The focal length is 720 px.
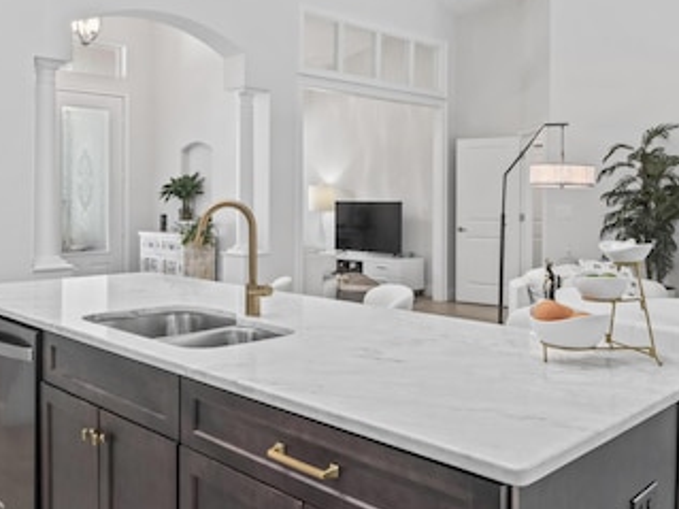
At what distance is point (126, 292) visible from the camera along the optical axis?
119 inches

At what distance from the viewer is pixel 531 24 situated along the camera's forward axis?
7.82 m

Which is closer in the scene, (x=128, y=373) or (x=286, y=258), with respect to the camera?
(x=128, y=373)

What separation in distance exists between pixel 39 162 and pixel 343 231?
4890 millimetres

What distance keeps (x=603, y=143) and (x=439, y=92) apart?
2.09 meters

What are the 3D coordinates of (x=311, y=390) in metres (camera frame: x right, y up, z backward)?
(-0.06, -0.28, -1.56)

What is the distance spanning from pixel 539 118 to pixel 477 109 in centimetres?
102

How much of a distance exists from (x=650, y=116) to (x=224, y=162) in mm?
4523

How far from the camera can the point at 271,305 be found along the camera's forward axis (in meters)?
2.69

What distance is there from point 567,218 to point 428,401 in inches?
244

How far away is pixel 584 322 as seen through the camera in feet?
5.48

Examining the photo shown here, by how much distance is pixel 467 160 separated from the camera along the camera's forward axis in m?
8.47

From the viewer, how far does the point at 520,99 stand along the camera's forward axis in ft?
26.8

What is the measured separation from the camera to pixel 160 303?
275 centimetres

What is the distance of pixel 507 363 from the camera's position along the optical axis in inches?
71.3

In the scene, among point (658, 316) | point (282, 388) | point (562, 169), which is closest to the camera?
point (282, 388)

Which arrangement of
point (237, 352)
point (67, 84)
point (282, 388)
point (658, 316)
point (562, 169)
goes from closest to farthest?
1. point (282, 388)
2. point (237, 352)
3. point (658, 316)
4. point (562, 169)
5. point (67, 84)

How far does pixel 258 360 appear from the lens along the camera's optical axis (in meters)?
1.83

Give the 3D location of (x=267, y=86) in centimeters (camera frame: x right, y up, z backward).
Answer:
(-67, 155, -650)

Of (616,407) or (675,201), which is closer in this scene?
(616,407)

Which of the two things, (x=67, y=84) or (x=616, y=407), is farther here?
(x=67, y=84)

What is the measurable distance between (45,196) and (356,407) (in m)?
4.46

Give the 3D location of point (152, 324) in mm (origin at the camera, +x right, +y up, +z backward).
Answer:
(-675, -246, -2624)
